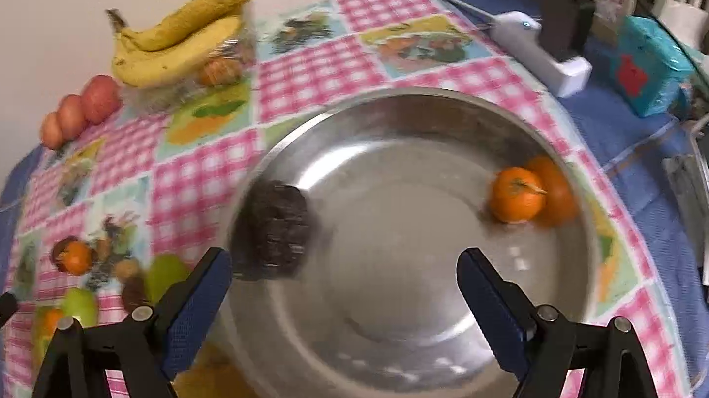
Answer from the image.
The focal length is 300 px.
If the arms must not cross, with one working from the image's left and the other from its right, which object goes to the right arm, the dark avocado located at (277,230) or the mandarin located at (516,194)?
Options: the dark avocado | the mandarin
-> the mandarin
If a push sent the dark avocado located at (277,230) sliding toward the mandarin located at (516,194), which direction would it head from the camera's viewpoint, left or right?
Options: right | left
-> right
